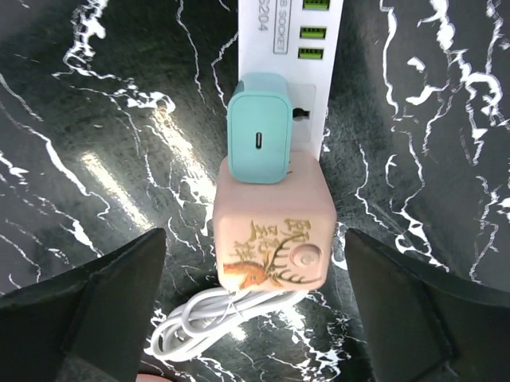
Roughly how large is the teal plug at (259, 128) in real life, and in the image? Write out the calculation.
Real size ~ 5.4 cm
Endpoints: (259, 73), (259, 183)
Size in pixels = 183 - 73 = 110 px
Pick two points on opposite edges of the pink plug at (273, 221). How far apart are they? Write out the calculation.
Real size ~ 5.6 cm
Endpoints: (213, 223), (335, 220)
Size in pixels = sqrt((335 - 213)**2 + (223 - 220)**2) = 122 px
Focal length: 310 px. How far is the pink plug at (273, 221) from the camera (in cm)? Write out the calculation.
Depth = focal length * real size / size in pixels = 310 * 5.6 / 122 = 14.2 cm
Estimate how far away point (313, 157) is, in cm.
18.1
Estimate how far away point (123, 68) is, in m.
0.192
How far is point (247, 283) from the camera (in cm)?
15.9
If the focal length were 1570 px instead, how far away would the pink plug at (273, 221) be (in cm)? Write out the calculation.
Depth = focal length * real size / size in pixels = 1570 * 5.6 / 122 = 72.1 cm
